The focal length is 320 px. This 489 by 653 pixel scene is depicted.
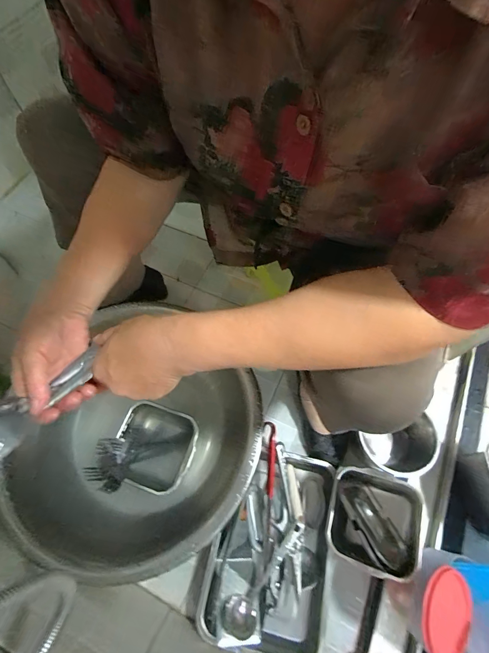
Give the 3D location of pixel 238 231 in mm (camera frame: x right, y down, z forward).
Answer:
(-9, -135, 448)

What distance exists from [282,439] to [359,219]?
1.802 ft

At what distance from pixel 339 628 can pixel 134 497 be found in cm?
43.9

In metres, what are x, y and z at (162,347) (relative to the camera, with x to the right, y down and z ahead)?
(-0.069, 0.018, 0.269)

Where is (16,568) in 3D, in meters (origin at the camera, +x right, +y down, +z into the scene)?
(-0.328, 0.348, 0.458)

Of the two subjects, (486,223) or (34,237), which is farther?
(34,237)

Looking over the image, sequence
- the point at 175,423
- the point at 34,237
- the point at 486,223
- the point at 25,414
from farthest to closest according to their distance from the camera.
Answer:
1. the point at 34,237
2. the point at 175,423
3. the point at 25,414
4. the point at 486,223

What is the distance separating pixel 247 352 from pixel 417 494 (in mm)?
469

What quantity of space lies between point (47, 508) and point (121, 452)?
0.499 ft

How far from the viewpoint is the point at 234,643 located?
50.1cm

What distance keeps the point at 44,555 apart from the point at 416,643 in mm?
599

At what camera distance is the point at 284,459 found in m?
0.625

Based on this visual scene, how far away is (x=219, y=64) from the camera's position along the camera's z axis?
0.206m

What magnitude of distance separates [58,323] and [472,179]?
0.375 meters

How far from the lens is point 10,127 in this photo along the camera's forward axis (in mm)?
925

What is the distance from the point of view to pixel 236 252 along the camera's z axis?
0.492 meters

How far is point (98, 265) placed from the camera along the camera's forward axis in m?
0.366

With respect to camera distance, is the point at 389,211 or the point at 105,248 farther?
the point at 105,248

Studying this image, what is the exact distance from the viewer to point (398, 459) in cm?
64.8

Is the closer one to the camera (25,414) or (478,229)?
(478,229)

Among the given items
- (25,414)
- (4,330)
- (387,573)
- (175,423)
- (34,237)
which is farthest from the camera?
(34,237)

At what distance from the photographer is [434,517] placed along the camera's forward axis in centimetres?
58.4

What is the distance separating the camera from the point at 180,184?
0.406 meters
